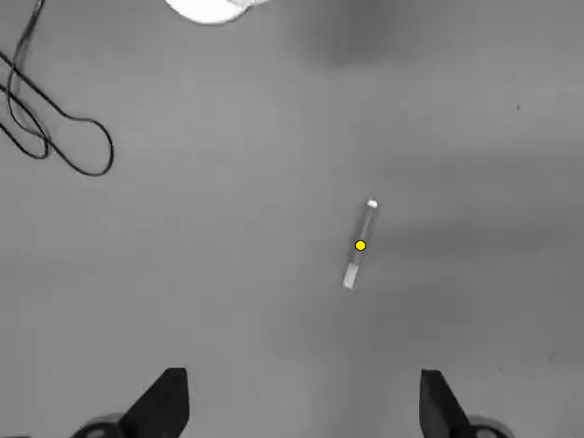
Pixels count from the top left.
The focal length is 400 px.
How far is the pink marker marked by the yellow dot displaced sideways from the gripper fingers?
right by 0.049 m
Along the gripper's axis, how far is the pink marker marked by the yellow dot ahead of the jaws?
about 0.420 m
